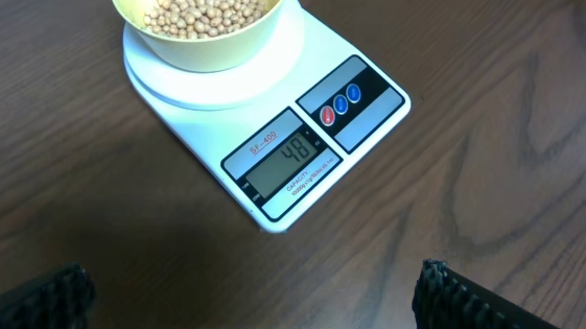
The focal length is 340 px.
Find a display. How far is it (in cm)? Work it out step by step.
Location: (294, 154)
Endpoints: (255, 187), (308, 142)
Size in pixels = sqrt((308 - 255)^2 + (187 - 142)^2) = 70 px
True size: about 5.0 cm
Depth = focal length * true size / size in pixels = 340 * 5.0 / 70 = 24.3 cm
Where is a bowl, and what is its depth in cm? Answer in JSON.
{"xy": [213, 54], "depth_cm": 21.3}
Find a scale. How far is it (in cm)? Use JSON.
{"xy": [280, 119], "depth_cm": 24.3}
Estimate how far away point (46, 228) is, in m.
0.23
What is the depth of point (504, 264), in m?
0.22
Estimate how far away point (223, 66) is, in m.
0.23
